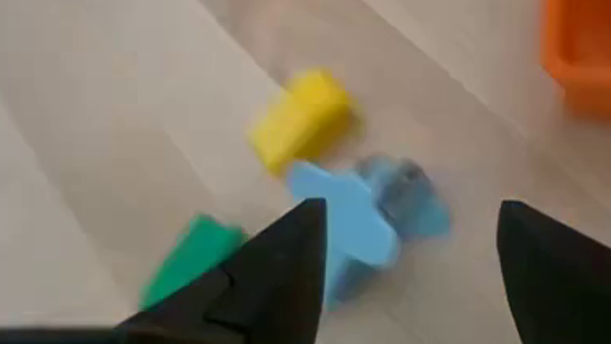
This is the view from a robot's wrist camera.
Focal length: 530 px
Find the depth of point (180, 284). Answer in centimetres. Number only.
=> 16.8
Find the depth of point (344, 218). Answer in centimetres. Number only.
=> 17.2
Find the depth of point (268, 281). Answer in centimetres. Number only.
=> 7.3
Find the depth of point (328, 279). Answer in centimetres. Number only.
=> 17.1
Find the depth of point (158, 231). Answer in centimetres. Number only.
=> 20.0
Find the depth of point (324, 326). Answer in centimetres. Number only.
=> 17.1
